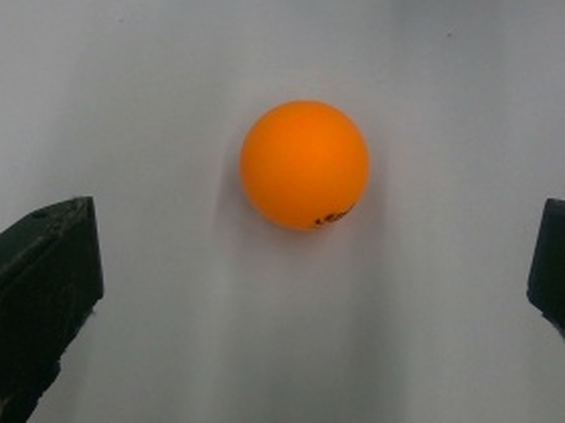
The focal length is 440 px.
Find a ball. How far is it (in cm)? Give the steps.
Position in the image: (306, 166)
Endpoints: (241, 185), (364, 144)
Span in pixels = √((364 − 241)² + (185 − 144)²) = 130 px
Physical span ≈ 3.9 cm
Depth = focal length × physical span / span in pixels = 440 × 3.9 / 130 = 13.2 cm
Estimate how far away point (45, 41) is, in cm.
18.9
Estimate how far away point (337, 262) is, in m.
0.153
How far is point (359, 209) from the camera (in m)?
0.158
